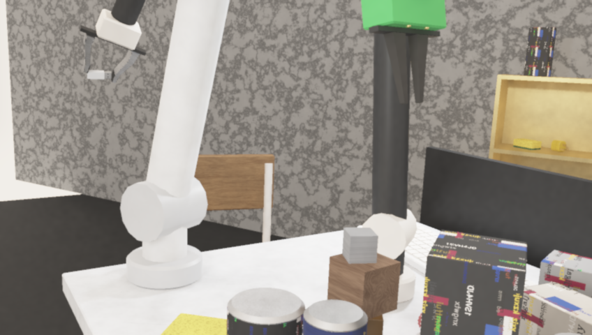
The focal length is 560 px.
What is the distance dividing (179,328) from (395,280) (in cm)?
25.4

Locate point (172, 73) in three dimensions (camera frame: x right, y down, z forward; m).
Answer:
(-0.166, -0.126, 0.752)

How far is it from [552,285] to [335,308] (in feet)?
1.191

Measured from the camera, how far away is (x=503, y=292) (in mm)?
388

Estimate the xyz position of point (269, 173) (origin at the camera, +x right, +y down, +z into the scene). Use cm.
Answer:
(-9.5, 2.1, 197.9)

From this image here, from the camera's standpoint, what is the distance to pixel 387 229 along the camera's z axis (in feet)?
2.556

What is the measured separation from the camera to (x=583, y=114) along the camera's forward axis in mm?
2211

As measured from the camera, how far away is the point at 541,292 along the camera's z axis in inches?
26.36

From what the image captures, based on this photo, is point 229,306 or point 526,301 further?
point 526,301

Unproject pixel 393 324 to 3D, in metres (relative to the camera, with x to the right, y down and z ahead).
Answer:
(0.128, 0.205, 0.736)

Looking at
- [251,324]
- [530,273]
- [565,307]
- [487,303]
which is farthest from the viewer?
[530,273]

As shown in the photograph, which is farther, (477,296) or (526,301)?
(526,301)

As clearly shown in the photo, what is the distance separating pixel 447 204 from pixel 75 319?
6.423 ft

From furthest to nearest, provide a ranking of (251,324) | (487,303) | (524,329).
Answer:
(524,329) > (251,324) > (487,303)

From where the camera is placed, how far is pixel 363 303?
1.761ft

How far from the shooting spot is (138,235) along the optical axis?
811 millimetres

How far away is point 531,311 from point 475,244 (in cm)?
29.0

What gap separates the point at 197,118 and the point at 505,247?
47.5 cm

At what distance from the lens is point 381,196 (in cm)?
78.7

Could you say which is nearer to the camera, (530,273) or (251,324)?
(251,324)

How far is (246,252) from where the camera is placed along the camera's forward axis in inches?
38.48

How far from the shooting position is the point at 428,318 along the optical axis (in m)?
0.412

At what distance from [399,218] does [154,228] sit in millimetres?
345
